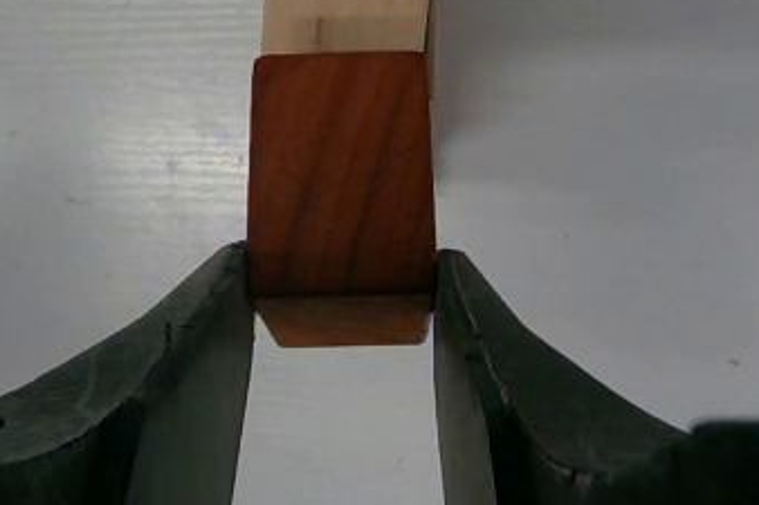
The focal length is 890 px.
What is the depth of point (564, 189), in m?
0.29
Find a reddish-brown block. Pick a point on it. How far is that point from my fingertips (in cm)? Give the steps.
Where the fingertips would meet: at (343, 271), depth ≈ 14.9 cm
Reddish-brown block: at (340, 164), depth ≈ 14.3 cm
Ahead = object depth - fingertip depth = 14.3 - 14.9 = -0.6 cm
Right of the fingertips ≈ 0.0 cm
Down from the fingertips ≈ -1.8 cm
Total distance = √(ahead² + right² + down²) = √((-0.6)² + 0.0² + (-1.8)²) = 1.9 cm
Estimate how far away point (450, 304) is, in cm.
11.8
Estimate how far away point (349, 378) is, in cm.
31.6
